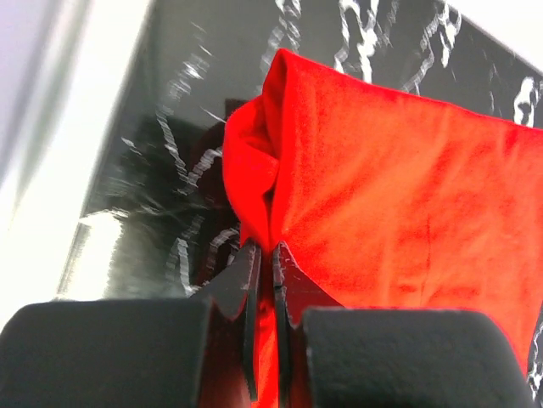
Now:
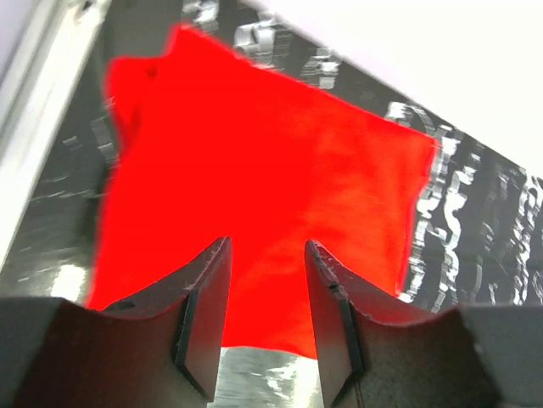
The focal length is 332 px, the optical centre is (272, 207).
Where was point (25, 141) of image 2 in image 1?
[68, 142]
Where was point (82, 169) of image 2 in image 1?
[140, 178]
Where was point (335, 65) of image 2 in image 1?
[458, 26]
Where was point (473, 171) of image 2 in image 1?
out of view
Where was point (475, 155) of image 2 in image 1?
out of view
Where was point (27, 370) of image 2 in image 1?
on the gripper
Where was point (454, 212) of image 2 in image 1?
out of view
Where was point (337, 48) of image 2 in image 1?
[465, 3]
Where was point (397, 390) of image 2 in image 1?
on the gripper
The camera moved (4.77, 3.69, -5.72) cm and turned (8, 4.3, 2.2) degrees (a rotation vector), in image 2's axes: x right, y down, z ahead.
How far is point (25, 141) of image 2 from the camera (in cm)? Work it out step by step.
In image 1: (68, 142)
Lens distortion: small
Corrected for the turn = (68, 142) rotated by (-8, -4.3, -2.2) degrees = (34, 196)
Disparity in y = 196 - 141 = 55 px
Pixels from centre = 196 - 207 = -11 px
Depth = (focal length * move down - pixels from centre * move ahead) / disparity = (332 * 3.69 - (-11) * (-5.72)) / 55 = (1225.08 - 62.92) / 55 = 1162.16 / 55 = 21.1 cm
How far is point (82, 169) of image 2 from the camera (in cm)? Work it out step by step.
In image 1: (140, 178)
Lens distortion: small
Corrected for the turn = (140, 178) rotated by (-8, -4.3, -2.2) degrees = (110, 230)
Disparity in y = 230 - 169 = 61 px
Pixels from centre = 230 - 207 = 23 px
Depth = (focal length * move down - pixels from centre * move ahead) / disparity = (332 * 3.69 - 23 * (-5.72)) / 61 = (1225.08 - (-131.56)) / 61 = 1356.64 / 61 = 22.2 cm
